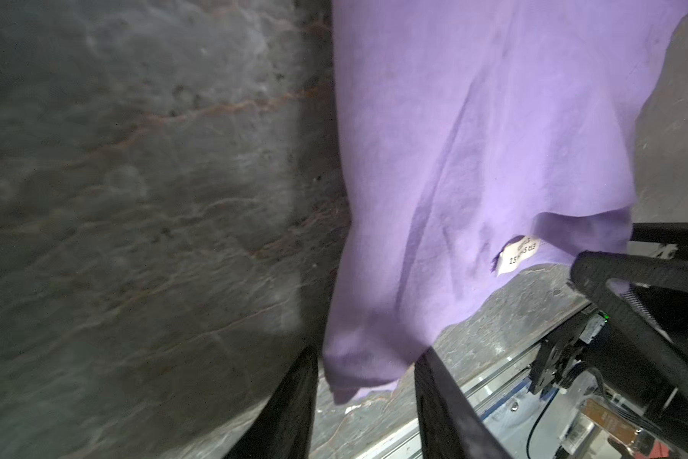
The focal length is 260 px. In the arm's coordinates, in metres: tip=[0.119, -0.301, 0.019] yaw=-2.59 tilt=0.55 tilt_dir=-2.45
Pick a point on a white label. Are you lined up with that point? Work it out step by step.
White label: at (518, 254)
Spot straight below the gripper: (365, 368)
Offset right in the picture ≈ 0.088 m
Offset up in the picture ≈ 0.020 m
Picture right, in the arm's axes = (cos(yaw), sin(yaw)) = (cos(-2.59), sin(-2.59)) = (-0.852, -0.524)
Picture up, in the arm's axes = (-sin(yaw), cos(yaw)) = (0.524, -0.852)
Move = offset right × picture right + offset up × picture up = 0.088 × (-0.852, -0.524) + 0.020 × (0.524, -0.852) = (-0.064, -0.063) m
Goal = tip + move = (0.119, -0.301) + (-0.064, -0.063) = (0.055, -0.364) m
Distance to move = √((-0.064)² + (-0.063)²) = 0.090 m
Lined up (within 0.02 m)? 0.090 ≥ 0.02, so no
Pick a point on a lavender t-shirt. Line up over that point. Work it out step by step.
Lavender t-shirt: at (476, 139)
Spot straight below the gripper: (365, 368)
Offset right in the picture ≈ 0.031 m
Offset up in the picture ≈ 0.075 m
Picture right, in the arm's axes = (cos(yaw), sin(yaw)) = (cos(-2.59), sin(-2.59)) = (-0.852, -0.524)
Picture up, in the arm's axes = (-sin(yaw), cos(yaw)) = (0.524, -0.852)
Move = offset right × picture right + offset up × picture up = 0.031 × (-0.852, -0.524) + 0.075 × (0.524, -0.852) = (0.013, -0.080) m
Goal = tip + move = (0.119, -0.301) + (0.013, -0.080) = (0.132, -0.381) m
Distance to move = √(0.013² + (-0.080)²) = 0.081 m
Lined up before the move (within 0.02 m)? 0.081 ≥ 0.02, so no
